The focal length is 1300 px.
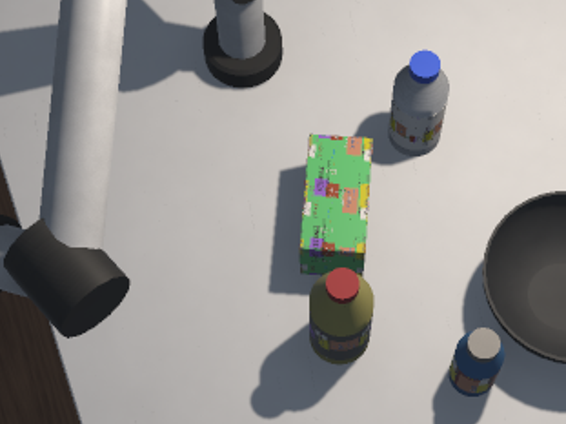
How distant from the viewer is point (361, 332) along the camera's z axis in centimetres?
121.4

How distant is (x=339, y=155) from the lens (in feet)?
4.274

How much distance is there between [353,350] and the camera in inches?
49.37

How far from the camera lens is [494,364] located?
120.2 centimetres

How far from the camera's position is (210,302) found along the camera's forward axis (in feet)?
4.321

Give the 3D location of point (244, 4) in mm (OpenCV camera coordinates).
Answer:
(-38, -206, 1296)

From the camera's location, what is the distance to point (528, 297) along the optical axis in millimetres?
1308

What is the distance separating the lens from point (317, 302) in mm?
1192

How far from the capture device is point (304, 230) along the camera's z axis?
1.271 meters
